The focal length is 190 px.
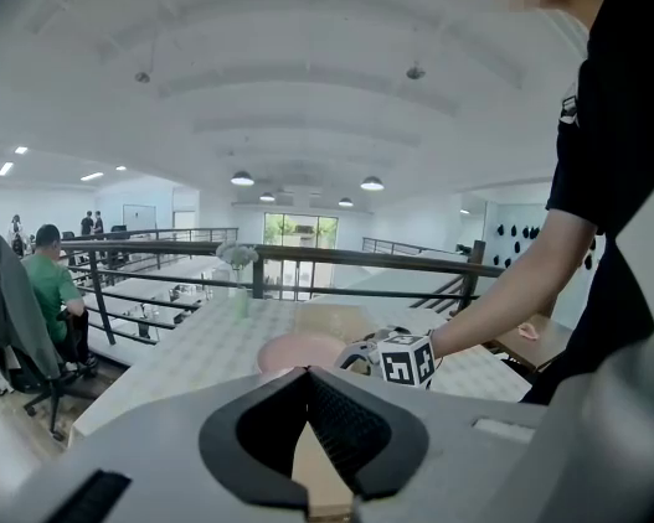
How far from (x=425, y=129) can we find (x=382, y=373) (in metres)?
4.29

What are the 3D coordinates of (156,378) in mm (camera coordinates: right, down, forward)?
(-414, 289, 306)

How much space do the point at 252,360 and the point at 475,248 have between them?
10.564 ft

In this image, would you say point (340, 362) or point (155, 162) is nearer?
point (340, 362)

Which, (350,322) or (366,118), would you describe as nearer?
(350,322)

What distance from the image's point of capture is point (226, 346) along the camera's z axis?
50.8 centimetres

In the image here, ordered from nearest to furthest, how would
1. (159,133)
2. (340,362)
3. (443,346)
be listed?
(443,346), (340,362), (159,133)

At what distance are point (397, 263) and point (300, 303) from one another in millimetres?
586

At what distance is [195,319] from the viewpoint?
2.041 feet

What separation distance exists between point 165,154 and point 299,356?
4.80 m

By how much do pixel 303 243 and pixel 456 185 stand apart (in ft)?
15.41

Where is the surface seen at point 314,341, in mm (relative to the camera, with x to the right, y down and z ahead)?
(-37, 255, 567)

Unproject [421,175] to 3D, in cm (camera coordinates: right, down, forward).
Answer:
(214.7, -195.1, 390.2)

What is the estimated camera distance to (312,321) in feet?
2.46

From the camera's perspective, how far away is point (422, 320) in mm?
867

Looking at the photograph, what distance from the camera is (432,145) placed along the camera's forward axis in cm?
336.4

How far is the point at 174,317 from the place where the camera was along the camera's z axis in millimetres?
3323

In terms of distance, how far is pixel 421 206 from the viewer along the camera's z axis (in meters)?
4.18

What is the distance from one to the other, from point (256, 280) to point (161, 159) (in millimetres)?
4217

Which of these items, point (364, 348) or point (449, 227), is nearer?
point (364, 348)

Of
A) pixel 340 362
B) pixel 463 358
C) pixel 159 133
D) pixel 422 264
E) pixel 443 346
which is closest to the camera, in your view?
pixel 443 346

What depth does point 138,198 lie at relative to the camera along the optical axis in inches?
134.82

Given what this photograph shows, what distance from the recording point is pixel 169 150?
291.6 centimetres
